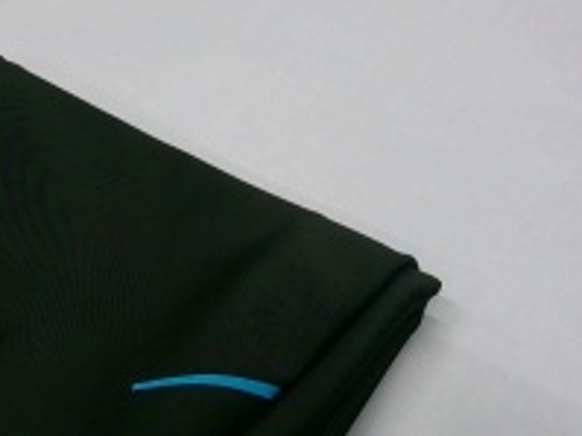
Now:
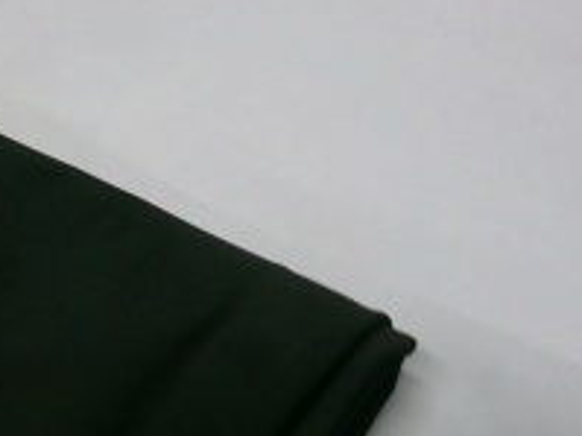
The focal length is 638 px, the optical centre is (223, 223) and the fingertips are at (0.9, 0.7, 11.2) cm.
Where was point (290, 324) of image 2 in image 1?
[331, 258]
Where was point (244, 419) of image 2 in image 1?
[292, 330]
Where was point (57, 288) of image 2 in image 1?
[112, 219]
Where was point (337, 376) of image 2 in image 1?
[373, 302]
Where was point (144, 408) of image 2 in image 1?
[201, 315]
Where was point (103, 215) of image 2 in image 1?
[154, 164]
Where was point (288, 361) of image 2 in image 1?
[329, 287]
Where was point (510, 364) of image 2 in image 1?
[522, 312]
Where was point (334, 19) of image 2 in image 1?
[362, 21]
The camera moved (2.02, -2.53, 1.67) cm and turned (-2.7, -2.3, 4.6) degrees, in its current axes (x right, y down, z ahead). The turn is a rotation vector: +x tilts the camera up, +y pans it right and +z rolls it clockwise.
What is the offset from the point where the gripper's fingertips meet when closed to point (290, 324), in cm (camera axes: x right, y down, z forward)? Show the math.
Same point in image 1: (331, 258)
Lens distortion: small
With the camera's turn undone = (331, 258) rotated by (2.7, 2.3, -4.6) degrees = (359, 218)
Disparity in y = 218 − 324 = -106 px
Pixels from centre = 218 − 223 = -5 px
Depth = (focal length × move down − pixels from centre × move ahead) ÷ disparity = (638 × (-2.53) − (-5) × 1.67) ÷ (-106) = (-1614.14 − (-8.35)) ÷ (-106) = -1605.79 ÷ (-106) = 15.1 cm
Right of the camera = (x − centre x) × depth ÷ focal length = (290 − 223) × 15.1 ÷ 638 = 1.6 cm
Down from the camera = (y − centre y) × depth ÷ focal length = (324 − 223) × 15.1 ÷ 638 = 2.4 cm
Offset = (right, down, depth) − fingertips = (1.6, 2.4, 15.1) − (0.9, 0.7, 11.2) = (0.7, 1.7, 3.9) cm
Between the fingers? no
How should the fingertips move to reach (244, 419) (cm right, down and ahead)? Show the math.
Same point in image 1: (292, 330)
Lens distortion: small
With the camera's turn undone = (292, 330) rotated by (2.7, 2.3, -4.6) degrees = (325, 293)
Disparity in y = 293 − 419 = -126 px
Pixels from centre = 293 − 223 = 70 px
Depth = (focal length × move down − pixels from centre × move ahead) ÷ disparity = (638 × (-2.53) − 70 × 1.67) ÷ (-126) = (-1614.14 − 116.9) ÷ (-126) = -1731.04 ÷ (-126) = 13.7 cm
Right of the camera = (x − centre x) × depth ÷ focal length = (244 − 223) × 13.7 ÷ 638 = 0.5 cm
Down from the camera = (y − centre y) × depth ÷ focal length = (419 − 223) × 13.7 ÷ 638 = 4.2 cm
Offset = (right, down, depth) − fingertips = (0.5, 4.2, 13.7) − (0.9, 0.7, 11.2) = (-0.4, 3.5, 2.5) cm
Between the fingers? no
